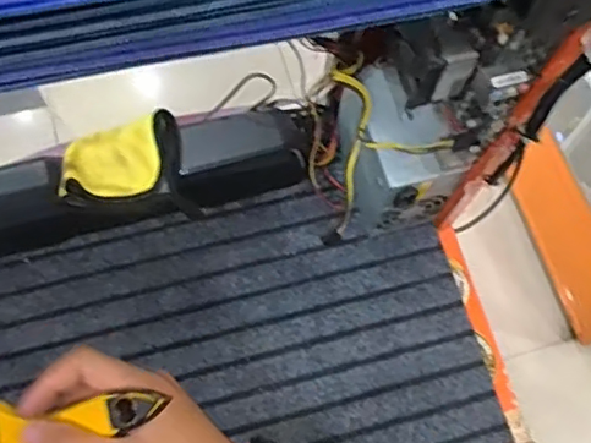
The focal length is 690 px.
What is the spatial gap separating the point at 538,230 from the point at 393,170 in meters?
0.986

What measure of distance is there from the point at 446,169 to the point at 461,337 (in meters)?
0.219

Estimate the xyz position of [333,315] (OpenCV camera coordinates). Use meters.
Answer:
(0.044, 0.108, 0.790)

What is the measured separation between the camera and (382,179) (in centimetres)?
70.5

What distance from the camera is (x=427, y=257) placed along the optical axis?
32.15 inches

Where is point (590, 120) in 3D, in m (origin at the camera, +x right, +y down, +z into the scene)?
(0.556, -0.190, 1.301)

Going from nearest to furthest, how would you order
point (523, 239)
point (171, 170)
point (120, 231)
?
point (171, 170)
point (120, 231)
point (523, 239)

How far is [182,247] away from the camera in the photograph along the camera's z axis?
0.807 metres

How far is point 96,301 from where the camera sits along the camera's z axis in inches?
30.72

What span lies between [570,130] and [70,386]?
3.946ft

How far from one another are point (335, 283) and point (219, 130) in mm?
222

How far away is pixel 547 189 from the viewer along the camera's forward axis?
4.979 ft

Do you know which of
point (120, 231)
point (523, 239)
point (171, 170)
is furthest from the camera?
point (523, 239)

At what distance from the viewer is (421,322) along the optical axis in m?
0.793

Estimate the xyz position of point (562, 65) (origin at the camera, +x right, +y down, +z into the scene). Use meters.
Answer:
(0.194, -0.113, 0.501)

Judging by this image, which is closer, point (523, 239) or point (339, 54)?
point (339, 54)

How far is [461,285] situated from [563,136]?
71.1cm

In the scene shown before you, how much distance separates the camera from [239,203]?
0.830 m

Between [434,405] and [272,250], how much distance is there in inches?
10.02

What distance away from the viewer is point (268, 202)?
2.727 ft

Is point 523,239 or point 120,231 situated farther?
point 523,239

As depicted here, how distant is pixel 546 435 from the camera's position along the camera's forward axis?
1521 mm
